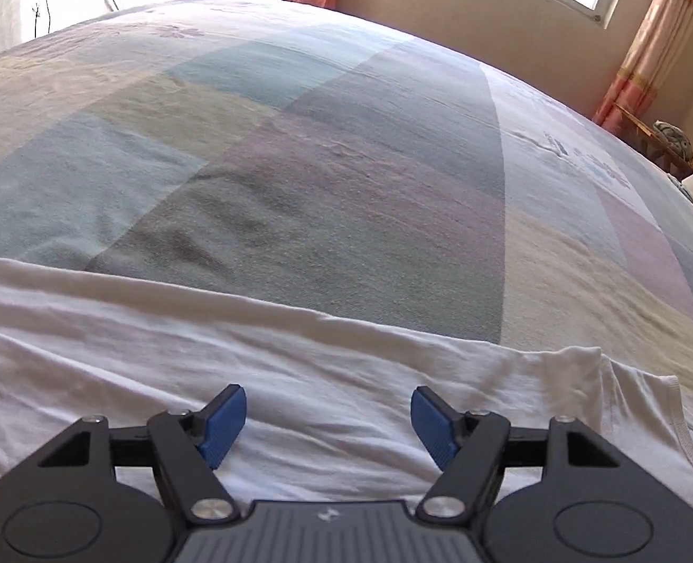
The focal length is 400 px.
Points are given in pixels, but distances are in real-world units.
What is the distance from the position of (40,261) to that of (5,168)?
14.0 cm

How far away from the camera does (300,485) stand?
0.471ft

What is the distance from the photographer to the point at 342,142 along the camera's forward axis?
0.35 m

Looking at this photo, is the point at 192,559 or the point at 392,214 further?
the point at 392,214

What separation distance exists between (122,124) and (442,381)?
33.7 cm

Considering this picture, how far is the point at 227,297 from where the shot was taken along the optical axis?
0.651 feet

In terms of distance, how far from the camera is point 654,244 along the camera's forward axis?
0.46 m

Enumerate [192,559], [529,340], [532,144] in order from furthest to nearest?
[532,144], [529,340], [192,559]

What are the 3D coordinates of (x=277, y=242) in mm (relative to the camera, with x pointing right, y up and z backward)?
(-43, 25, -242)

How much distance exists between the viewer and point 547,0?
152.3 centimetres

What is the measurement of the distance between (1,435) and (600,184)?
749 millimetres

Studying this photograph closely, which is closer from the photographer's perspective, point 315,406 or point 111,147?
point 315,406

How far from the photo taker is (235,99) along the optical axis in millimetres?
372

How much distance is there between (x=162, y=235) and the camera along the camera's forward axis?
22.0cm

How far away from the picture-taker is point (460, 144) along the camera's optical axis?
16.93 inches

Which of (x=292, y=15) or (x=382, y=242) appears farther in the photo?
(x=292, y=15)

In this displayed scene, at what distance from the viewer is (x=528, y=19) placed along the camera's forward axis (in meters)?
1.63

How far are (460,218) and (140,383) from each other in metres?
0.27

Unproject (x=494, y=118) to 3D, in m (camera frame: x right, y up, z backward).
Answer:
(0.238, 0.263, -0.564)

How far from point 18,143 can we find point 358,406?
1.201 feet

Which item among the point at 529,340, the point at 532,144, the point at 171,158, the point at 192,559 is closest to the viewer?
the point at 192,559

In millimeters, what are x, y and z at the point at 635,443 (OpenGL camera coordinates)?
(206, -110, -204)

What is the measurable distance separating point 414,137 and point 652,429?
0.36 metres
